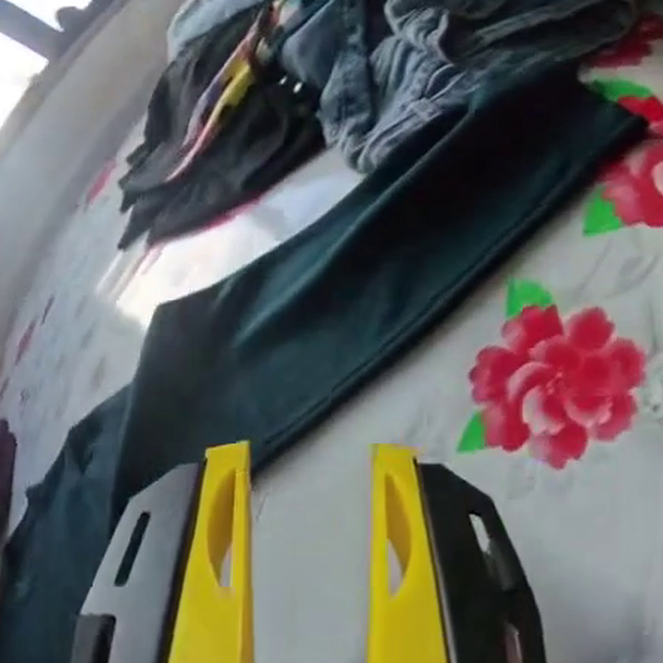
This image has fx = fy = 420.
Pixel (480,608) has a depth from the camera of 63 millimeters.
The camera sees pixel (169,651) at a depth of 52 millimeters.
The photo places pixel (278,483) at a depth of 313 millimeters.
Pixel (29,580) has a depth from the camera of 497 millimeters.
